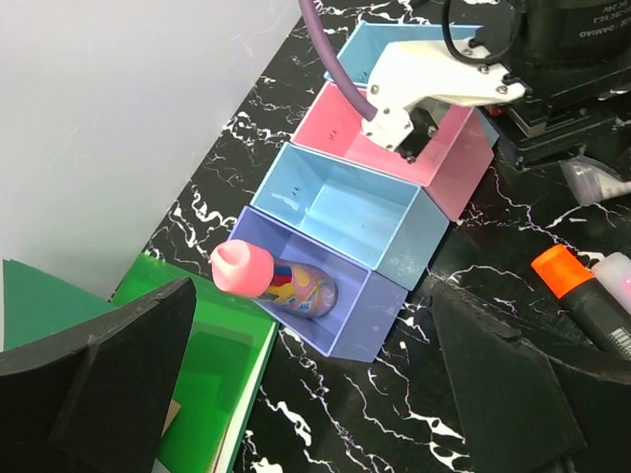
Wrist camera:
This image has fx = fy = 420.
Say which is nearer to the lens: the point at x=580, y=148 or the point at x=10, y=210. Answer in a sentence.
Measured from the camera, the closer of the point at x=580, y=148 and the point at x=10, y=210 is the point at x=580, y=148.
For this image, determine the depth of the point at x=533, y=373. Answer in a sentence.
Relative to the camera, the point at x=533, y=373 sits at a depth of 0.082 meters.
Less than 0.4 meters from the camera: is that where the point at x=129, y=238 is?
Nope.
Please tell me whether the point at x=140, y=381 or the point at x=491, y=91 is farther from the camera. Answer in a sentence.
Of the point at x=140, y=381 and the point at x=491, y=91, the more distant from the viewpoint is the point at x=491, y=91.
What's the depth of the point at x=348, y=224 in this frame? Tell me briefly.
The point at x=348, y=224 sits 0.435 meters from the camera.
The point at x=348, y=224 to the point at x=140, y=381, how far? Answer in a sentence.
The vector from the point at x=348, y=224 to the point at x=140, y=381 has a length of 0.341 meters.
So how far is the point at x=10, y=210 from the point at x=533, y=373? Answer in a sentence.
As the crow flies, the point at x=10, y=210 to the point at x=533, y=373 is 0.613 meters.
